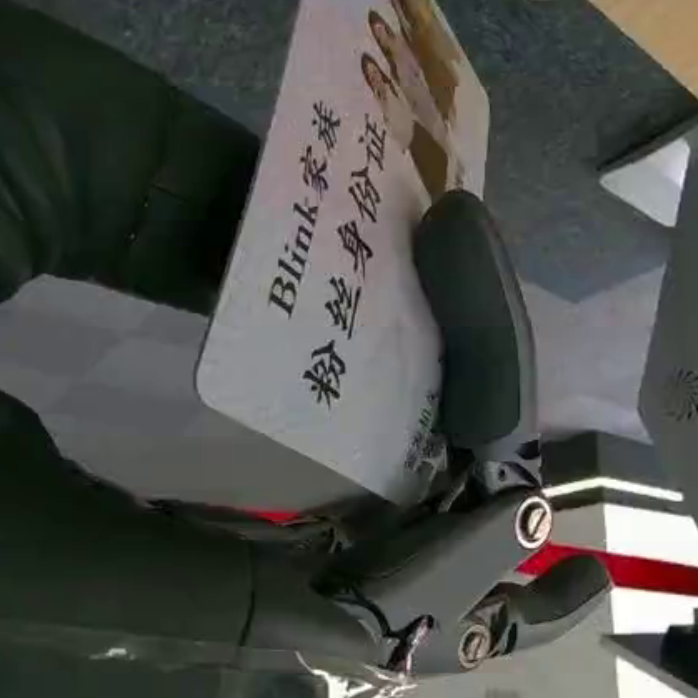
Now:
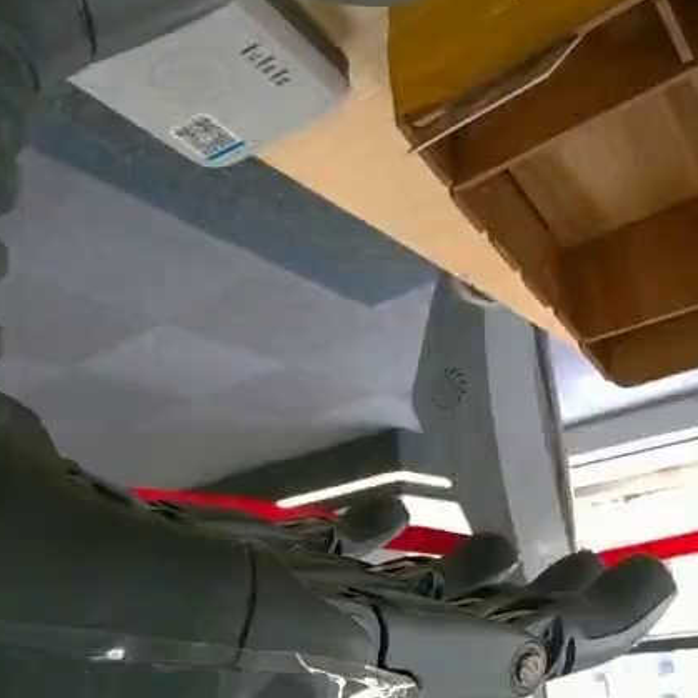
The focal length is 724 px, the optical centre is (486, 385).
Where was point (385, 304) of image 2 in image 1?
[592, 299]
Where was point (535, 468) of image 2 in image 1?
out of view
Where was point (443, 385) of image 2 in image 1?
[677, 390]
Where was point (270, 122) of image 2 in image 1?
out of view
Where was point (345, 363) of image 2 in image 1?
[545, 363]
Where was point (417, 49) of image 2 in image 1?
out of view
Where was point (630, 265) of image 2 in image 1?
out of view
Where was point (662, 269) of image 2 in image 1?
out of view
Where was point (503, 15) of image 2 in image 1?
out of view
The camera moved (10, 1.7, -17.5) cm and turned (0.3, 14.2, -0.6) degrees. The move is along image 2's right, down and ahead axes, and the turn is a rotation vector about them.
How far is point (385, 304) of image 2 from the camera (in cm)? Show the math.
In image 1: (592, 299)
Lens distortion: small
Without the rotation = (592, 299) rotated by (-0.3, -14.2, 0.6) degrees = (412, 303)
Shift in x = 412 - 385 = 27 px
Pixels from centre = 412 - 486 = -74 px
Depth = (focal length × move right - pixels from centre × move ahead) / shift = (724 × 10 - (-74) × (-17.5)) / 27 = (7240 - 1295) / 27 = 5945 / 27 = 220.2 cm
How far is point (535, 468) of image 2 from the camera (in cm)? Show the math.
In image 1: out of view, so can't triangulate
Depth by eye ≈ 148.6 cm
